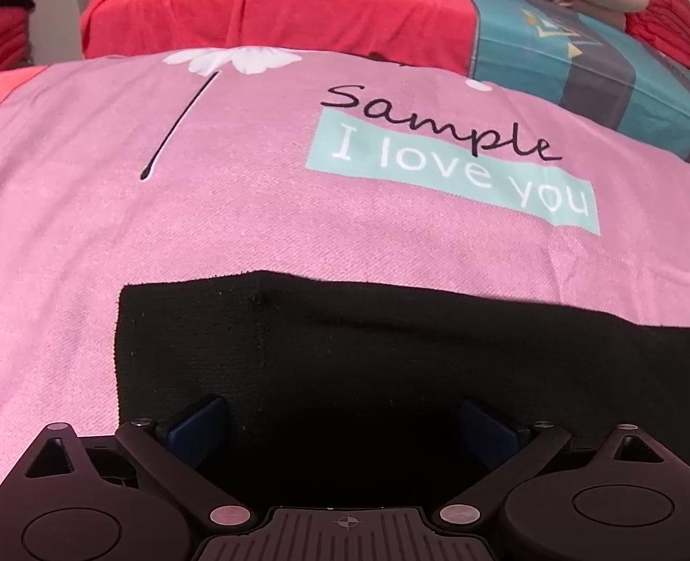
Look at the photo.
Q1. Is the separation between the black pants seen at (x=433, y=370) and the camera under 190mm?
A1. Yes

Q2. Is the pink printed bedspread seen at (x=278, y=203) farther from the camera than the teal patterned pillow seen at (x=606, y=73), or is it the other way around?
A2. teal patterned pillow

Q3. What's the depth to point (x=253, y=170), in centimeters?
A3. 20.5

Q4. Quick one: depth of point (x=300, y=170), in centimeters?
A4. 20.8

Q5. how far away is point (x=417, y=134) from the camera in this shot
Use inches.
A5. 9.3

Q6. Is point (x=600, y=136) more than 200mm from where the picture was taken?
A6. Yes

